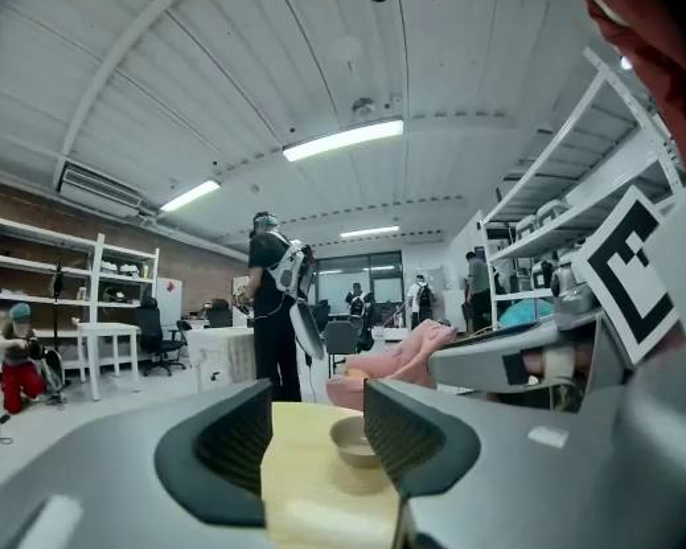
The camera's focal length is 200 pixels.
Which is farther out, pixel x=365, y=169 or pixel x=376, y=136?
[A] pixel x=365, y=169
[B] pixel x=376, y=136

[A]

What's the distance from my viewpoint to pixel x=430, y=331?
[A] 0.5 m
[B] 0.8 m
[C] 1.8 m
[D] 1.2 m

[D]

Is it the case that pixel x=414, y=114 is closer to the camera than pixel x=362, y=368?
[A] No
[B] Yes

[A]

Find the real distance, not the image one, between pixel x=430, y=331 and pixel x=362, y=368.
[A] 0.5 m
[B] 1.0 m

[A]

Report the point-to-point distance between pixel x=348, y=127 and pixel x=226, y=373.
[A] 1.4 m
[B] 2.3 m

[B]

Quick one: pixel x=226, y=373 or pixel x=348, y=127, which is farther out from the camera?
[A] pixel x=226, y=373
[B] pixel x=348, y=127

[B]

